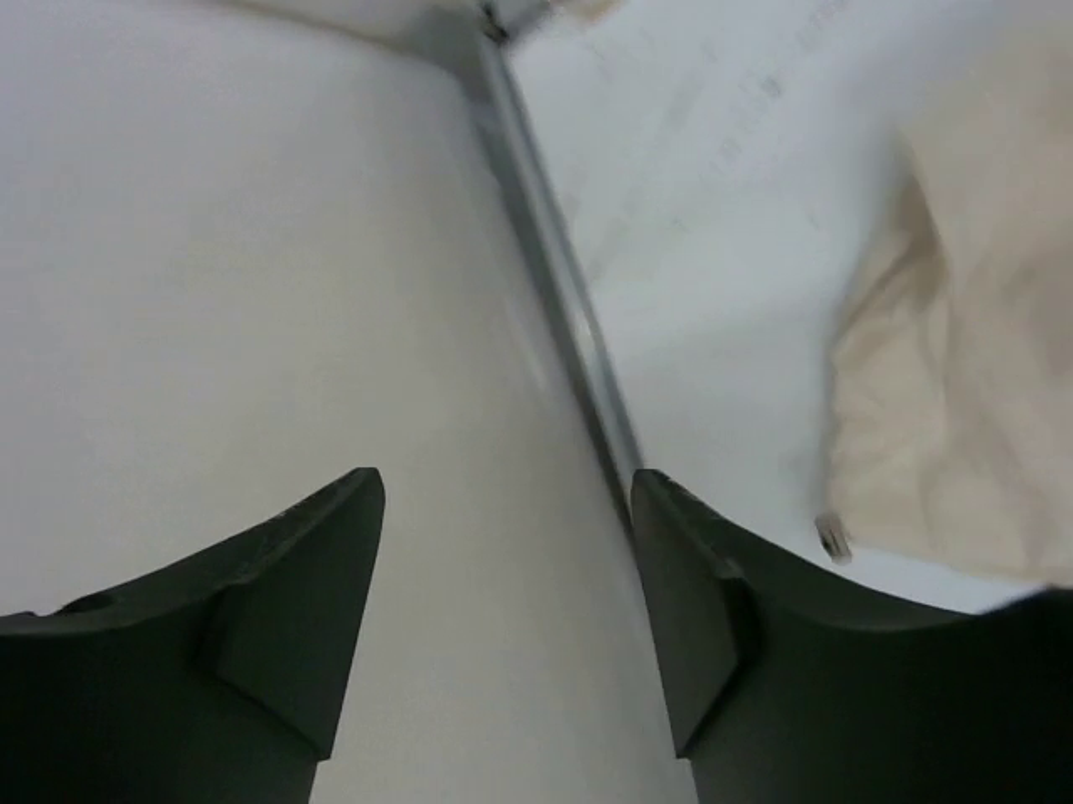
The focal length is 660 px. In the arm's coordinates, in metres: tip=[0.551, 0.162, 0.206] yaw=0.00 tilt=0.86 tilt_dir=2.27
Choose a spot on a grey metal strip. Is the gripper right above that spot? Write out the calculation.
Grey metal strip: pixel (572, 319)
Where the gripper would land: (767, 360)
Gap right in the image ≈ -0.113 m
Gap up in the image ≈ 0.010 m
Image right, in the arm's axes = (cos(yaw), sin(yaw)) = (cos(0.00), sin(0.00)) = (1.000, 0.000)
Image up, in the arm's axes = (-sin(yaw), cos(yaw)) = (0.000, 1.000)
Move = gap right × image right + gap up × image up = -0.113 × (1.000, 0.000) + 0.010 × (0.000, 1.000) = (-0.113, 0.010) m
Goal = tip + move = (0.551, 0.162) + (-0.113, 0.010) = (0.438, 0.172) m
Length of the move = √((-0.113)² + 0.010²) = 0.113 m
Lined up (within 0.02 m)? 0.113 ≥ 0.02, so no
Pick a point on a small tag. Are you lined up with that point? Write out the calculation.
Small tag: pixel (834, 536)
Where the gripper would land: (767, 360)
Gap right in the image ≈ 0.037 m
Gap up in the image ≈ -0.078 m
Image right, in the arm's axes = (cos(yaw), sin(yaw)) = (cos(0.00), sin(0.00)) = (1.000, 0.000)
Image up, in the arm's axes = (-sin(yaw), cos(yaw)) = (0.000, 1.000)
Move = gap right × image right + gap up × image up = 0.037 × (1.000, 0.000) + (-0.078) × (0.000, 1.000) = (0.037, -0.078) m
Goal = tip + move = (0.551, 0.162) + (0.037, -0.078) = (0.588, 0.084) m
Length of the move = √(0.037² + (-0.078)²) = 0.086 m
Lined up (within 0.02 m)? 0.086 ≥ 0.02, so no
